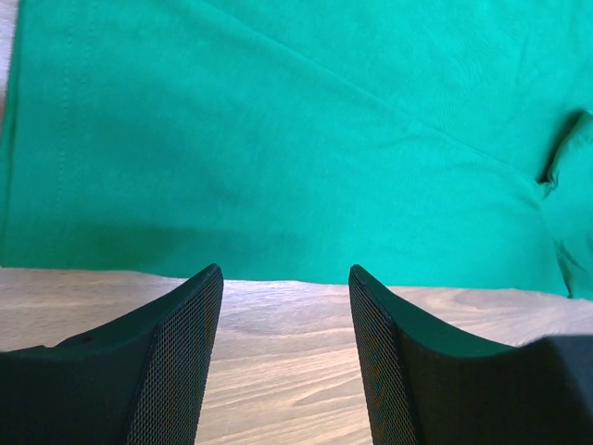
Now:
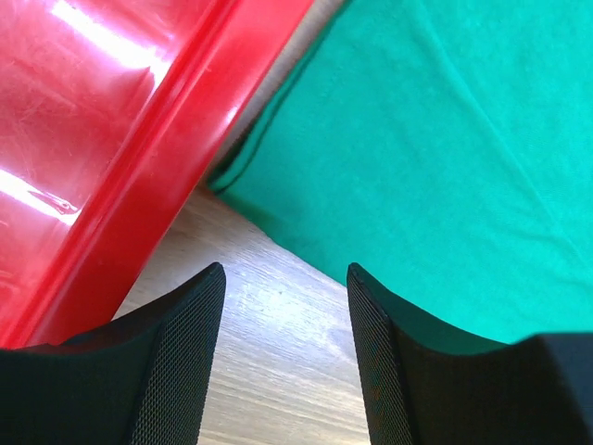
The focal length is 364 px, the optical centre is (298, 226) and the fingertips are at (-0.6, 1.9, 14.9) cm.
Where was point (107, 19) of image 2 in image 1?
out of view
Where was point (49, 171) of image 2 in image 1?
out of view
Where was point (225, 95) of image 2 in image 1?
out of view
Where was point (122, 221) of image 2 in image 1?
out of view
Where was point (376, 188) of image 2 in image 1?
[194, 172]
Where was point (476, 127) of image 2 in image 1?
[275, 61]
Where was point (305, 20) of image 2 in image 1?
out of view
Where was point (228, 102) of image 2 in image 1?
out of view
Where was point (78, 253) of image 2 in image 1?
out of view
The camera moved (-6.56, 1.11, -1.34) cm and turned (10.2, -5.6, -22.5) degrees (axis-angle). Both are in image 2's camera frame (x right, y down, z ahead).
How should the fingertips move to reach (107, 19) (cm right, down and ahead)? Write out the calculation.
Same point in image 1: out of view, so can't triangulate
Depth: about 13.0 cm
Right of the camera = (x - centre x) * depth / focal length = (107 - 298) * 13.0 / 364 = -6.8 cm
Down from the camera = (y - centre y) * depth / focal length = (19 - 226) * 13.0 / 364 = -7.4 cm
From the fingertips = (right, down, depth) - fingertips = (-6.8, -7.4, 13.0) - (-0.6, 1.9, 14.9) = (-6.2, -9.3, -1.9) cm
Between the fingers? no
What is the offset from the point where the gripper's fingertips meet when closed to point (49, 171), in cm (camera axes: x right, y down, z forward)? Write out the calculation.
Same point in image 1: out of view, so can't triangulate
Depth: about 13.8 cm
Right of the camera: about -9.6 cm
Down from the camera: about -2.1 cm
From the fingertips = (right, down, depth) - fingertips = (-9.6, -2.1, 13.8) - (-0.6, 1.9, 14.9) = (-9.0, -4.0, -1.1) cm
Between the fingers? no
